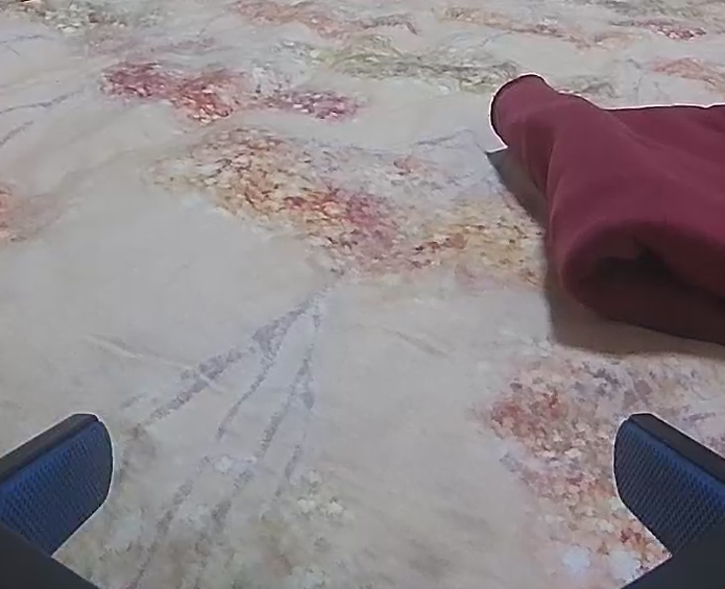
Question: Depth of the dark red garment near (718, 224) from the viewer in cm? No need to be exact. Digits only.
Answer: 32

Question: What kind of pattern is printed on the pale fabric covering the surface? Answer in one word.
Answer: Floral

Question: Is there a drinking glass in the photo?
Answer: No, there isn't.

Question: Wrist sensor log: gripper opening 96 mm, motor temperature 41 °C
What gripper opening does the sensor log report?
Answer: The log reports a gripper opening of 96 mm.

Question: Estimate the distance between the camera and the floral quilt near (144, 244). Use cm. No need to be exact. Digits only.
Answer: 38

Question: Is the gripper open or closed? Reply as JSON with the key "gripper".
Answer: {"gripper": "open"}

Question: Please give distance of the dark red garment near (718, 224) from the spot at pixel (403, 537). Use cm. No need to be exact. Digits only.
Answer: 20

